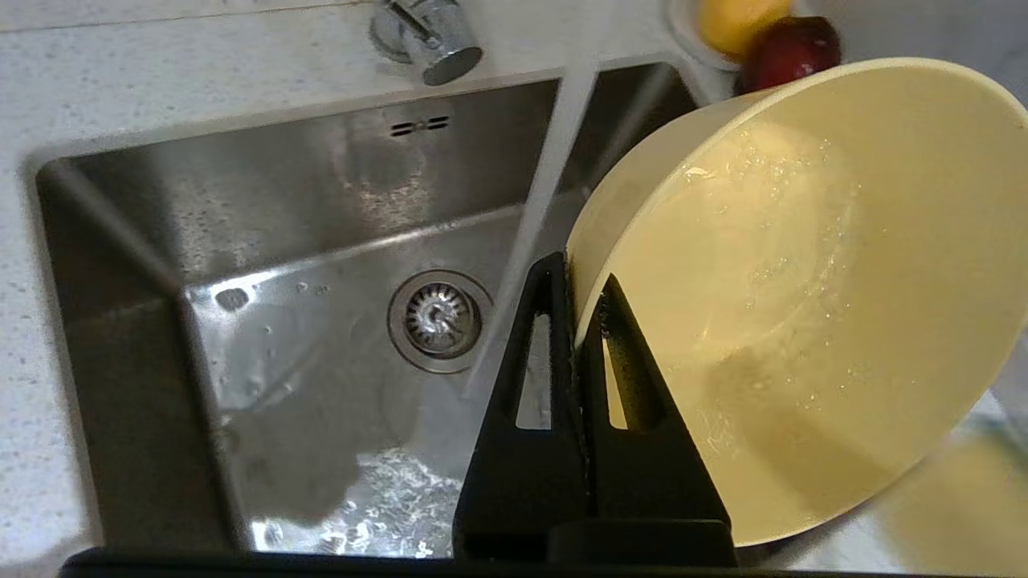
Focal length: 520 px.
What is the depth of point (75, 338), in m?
0.306
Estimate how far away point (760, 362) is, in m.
0.179
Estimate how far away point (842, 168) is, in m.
0.152
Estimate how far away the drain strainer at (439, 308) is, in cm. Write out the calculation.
Actual span ≈ 11.3 cm
Endpoints: (419, 367), (452, 271)
Span in the image = √((452 − 419)² + (367 − 271)²) = 102 px
Depth = focal length × actual span ÷ span in the image = 520 × 11.3 ÷ 102 = 57.6 cm
